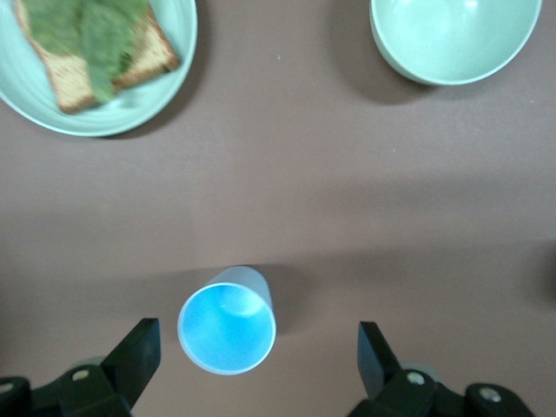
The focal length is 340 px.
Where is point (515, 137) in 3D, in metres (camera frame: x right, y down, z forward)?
(0.235, -0.075, 0.333)

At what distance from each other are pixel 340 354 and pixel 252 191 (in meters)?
0.199

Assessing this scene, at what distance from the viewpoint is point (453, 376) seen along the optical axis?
1.203 ft

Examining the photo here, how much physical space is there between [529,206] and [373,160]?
0.559 feet

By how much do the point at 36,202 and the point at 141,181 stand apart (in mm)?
108

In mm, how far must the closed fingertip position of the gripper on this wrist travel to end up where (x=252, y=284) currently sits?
119

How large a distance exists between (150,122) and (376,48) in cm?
22.9

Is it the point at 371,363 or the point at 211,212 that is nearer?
the point at 371,363

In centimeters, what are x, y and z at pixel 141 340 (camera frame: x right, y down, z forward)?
(-5.5, 5.0, 13.2)

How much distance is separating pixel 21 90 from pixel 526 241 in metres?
0.514

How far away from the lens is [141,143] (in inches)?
12.92

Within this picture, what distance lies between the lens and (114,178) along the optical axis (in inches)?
13.08

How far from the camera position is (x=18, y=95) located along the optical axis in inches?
11.96

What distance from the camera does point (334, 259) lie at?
34.7 cm

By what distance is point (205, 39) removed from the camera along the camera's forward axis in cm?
31.6

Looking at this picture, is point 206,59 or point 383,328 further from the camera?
point 383,328

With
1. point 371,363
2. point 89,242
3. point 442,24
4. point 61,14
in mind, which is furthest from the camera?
point 89,242

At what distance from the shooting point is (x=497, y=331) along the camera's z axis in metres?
0.360

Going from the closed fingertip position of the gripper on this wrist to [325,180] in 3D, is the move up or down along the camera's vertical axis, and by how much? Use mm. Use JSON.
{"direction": "up", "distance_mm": 94}

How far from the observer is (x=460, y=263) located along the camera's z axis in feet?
1.147

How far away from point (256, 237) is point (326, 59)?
0.186m

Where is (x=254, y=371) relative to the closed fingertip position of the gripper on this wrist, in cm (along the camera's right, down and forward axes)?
(-1.8, 11.0, 19.8)

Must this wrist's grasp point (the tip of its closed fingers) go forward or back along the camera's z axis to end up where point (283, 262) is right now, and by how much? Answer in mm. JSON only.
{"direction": "forward", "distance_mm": 182}

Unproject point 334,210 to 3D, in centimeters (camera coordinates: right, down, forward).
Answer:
(5.5, -0.2, 34.0)

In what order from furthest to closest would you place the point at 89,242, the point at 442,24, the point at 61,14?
1. the point at 89,242
2. the point at 442,24
3. the point at 61,14

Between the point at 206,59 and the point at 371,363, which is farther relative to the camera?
the point at 206,59

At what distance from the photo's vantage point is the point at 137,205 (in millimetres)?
336
